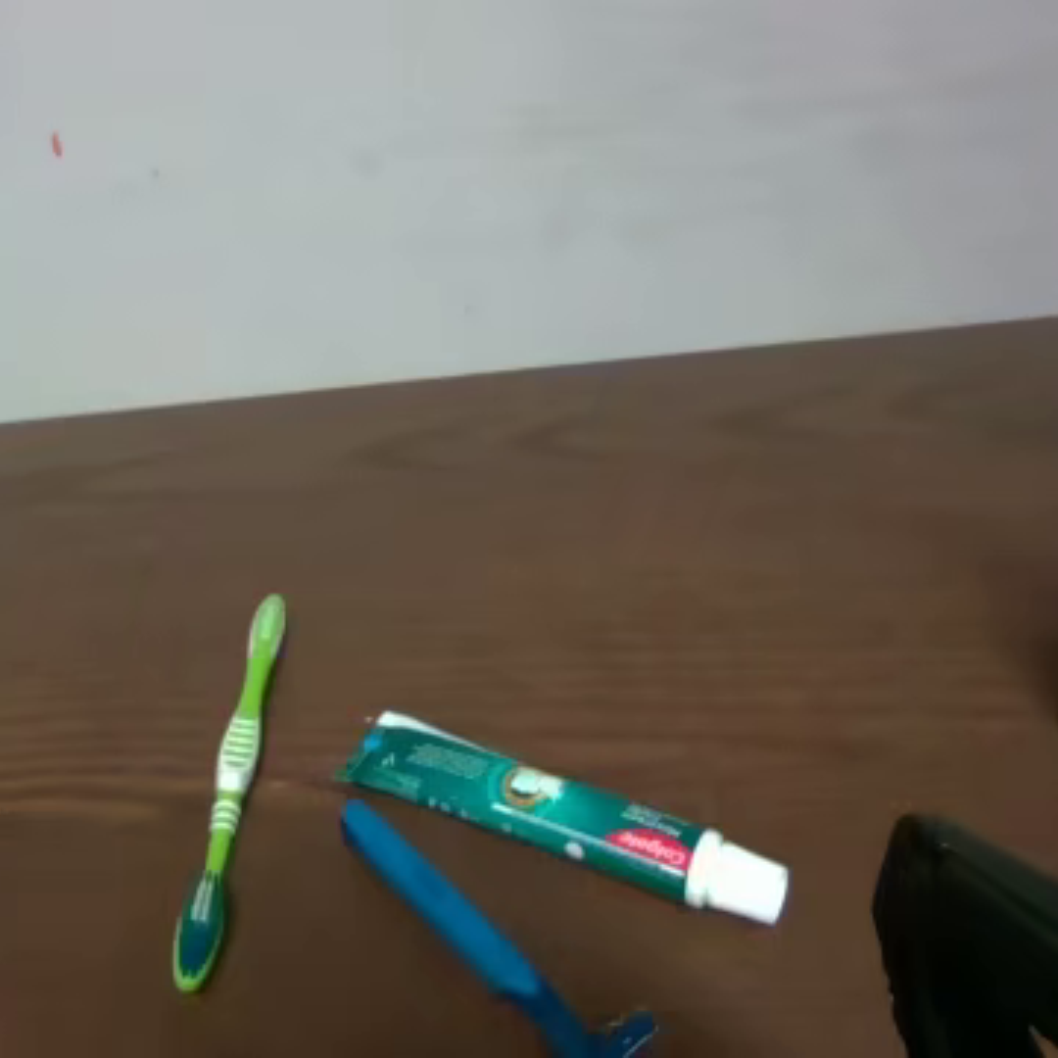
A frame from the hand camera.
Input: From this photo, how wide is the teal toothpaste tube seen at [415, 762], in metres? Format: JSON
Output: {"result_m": 0.022}
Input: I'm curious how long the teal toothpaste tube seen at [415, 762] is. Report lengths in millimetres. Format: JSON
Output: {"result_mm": 139}
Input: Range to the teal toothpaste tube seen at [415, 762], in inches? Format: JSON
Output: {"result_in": 12.4}
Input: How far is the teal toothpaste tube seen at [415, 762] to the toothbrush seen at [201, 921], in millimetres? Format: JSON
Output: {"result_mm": 83}
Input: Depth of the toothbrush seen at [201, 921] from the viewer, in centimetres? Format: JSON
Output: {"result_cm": 27.4}
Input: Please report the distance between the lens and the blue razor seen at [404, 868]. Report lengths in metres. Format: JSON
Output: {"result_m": 0.278}
